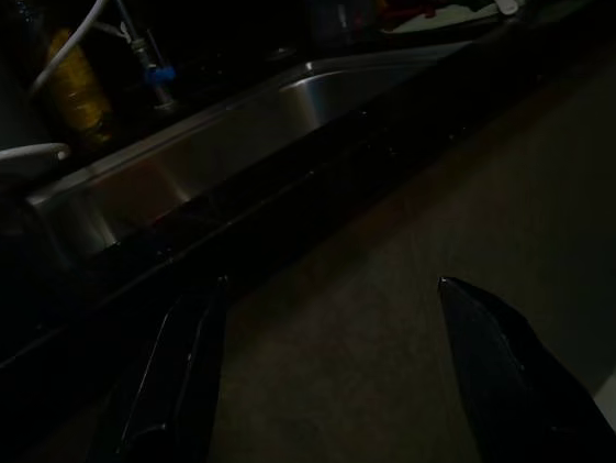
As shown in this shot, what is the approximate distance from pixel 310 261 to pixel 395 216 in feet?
0.305

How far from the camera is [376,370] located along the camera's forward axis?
1.370ft

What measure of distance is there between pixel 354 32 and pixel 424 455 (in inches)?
27.30

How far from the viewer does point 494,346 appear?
0.275 ft

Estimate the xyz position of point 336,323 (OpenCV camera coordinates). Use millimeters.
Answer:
(23, 75, 369)

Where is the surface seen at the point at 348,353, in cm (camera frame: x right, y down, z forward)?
(3.5, 10.5, 38.8)

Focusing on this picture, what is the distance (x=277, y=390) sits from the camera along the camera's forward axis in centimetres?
34.8

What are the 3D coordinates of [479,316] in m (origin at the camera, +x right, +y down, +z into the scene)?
(0.035, 0.017, 0.091)

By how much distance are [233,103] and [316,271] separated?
1.534 feet

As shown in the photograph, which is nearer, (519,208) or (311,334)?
(311,334)

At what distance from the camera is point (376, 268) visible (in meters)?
0.382

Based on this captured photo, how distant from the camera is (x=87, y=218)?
59.6 centimetres

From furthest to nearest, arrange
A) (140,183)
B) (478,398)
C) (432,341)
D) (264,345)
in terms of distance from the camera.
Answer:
(140,183), (432,341), (264,345), (478,398)

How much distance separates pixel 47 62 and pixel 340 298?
0.559 meters

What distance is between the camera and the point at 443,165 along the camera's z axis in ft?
1.321

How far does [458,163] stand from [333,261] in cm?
16.2

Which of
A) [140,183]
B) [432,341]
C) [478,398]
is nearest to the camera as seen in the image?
[478,398]

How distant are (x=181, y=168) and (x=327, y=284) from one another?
1.350ft

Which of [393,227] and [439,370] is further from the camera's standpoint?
[439,370]

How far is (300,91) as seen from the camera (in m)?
0.743

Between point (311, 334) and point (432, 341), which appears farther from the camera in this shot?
point (432, 341)

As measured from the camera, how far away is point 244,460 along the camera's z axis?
13.67 inches

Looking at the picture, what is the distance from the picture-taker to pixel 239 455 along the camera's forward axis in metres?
0.343
